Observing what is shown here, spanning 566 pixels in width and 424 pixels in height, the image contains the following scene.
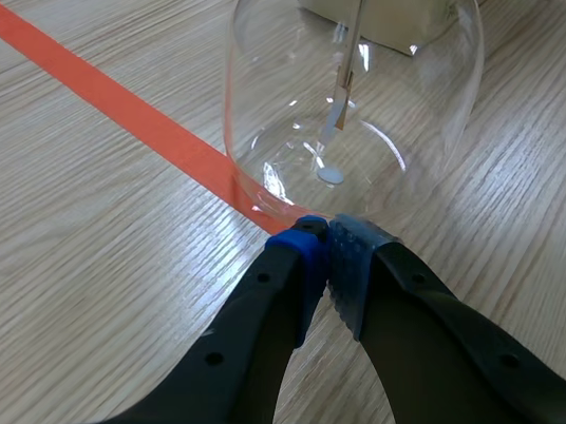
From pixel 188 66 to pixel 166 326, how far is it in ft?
0.504

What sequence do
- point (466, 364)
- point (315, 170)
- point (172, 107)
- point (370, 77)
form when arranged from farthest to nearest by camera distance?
point (370, 77), point (172, 107), point (315, 170), point (466, 364)

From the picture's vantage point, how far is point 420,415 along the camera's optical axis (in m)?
0.082

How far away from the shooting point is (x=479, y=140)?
214mm

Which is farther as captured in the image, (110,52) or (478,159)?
(110,52)

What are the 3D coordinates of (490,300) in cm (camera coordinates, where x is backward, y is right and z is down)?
(-16.0, 8.2, 3.5)

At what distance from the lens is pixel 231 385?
6.1 cm

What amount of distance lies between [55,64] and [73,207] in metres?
0.106

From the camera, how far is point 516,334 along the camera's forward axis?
5.96 inches

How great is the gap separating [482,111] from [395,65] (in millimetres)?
57

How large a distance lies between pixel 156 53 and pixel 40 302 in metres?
0.157

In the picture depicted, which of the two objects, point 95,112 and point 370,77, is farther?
point 370,77

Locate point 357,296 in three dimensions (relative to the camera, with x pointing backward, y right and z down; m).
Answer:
(-0.107, 0.019, 0.022)

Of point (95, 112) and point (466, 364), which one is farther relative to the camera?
point (95, 112)

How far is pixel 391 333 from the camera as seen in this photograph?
9.3 cm

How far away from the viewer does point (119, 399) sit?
135mm

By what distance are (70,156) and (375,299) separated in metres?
0.161

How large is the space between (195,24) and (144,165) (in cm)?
12.1

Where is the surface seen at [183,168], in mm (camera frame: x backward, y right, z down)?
(-193, -46, -20)

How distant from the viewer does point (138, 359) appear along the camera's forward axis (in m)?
0.142

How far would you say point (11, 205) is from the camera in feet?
0.583

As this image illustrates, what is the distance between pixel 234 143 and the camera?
203mm

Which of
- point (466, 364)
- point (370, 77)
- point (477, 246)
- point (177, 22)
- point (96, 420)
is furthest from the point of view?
point (177, 22)
